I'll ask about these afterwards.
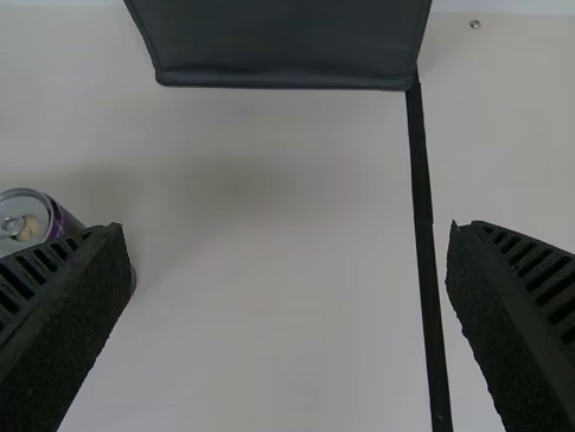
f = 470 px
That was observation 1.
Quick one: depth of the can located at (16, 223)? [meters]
0.319 meters.

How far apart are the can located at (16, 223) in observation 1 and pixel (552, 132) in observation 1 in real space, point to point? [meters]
0.516 meters.

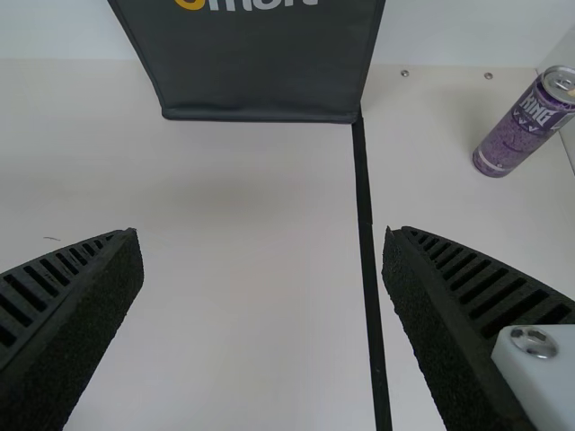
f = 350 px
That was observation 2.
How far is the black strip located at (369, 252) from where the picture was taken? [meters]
0.455 meters.

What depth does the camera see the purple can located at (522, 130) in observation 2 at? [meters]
0.416 meters.

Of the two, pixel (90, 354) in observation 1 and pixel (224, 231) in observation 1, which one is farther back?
Pixel (224, 231) in observation 1.

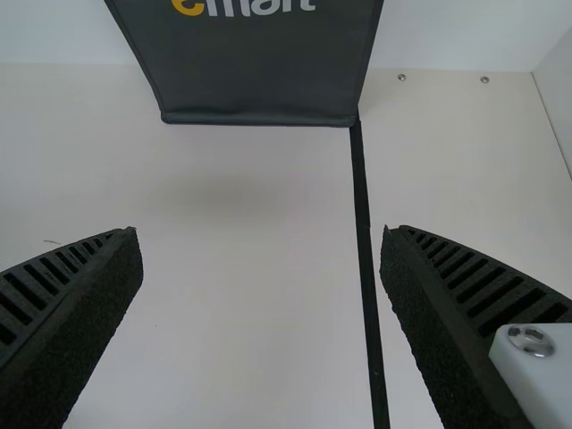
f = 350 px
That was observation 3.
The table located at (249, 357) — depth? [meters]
0.402 meters.

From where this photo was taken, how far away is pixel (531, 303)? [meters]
0.077 meters.

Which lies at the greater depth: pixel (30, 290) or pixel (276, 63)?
Pixel (276, 63).

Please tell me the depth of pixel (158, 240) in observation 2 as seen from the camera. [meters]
0.458 meters.

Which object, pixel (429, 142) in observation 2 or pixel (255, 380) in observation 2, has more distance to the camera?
Pixel (429, 142) in observation 2.

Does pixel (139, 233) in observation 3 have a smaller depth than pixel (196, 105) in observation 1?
Yes.

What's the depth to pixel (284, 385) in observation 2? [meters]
0.389 meters.

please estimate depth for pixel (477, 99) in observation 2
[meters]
0.561 meters.

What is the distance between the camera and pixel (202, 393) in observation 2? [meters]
0.385 meters.

